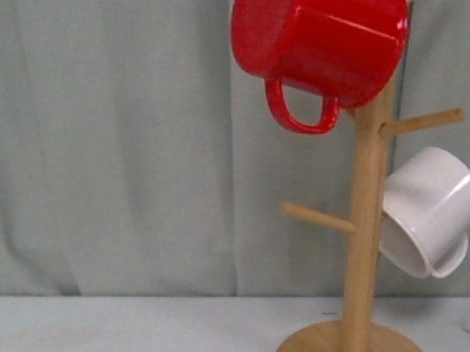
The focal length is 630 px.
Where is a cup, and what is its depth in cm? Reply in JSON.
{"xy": [318, 27], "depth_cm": 30.1}
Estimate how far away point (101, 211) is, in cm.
50.9
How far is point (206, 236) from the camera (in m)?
0.535
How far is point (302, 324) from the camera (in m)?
0.560
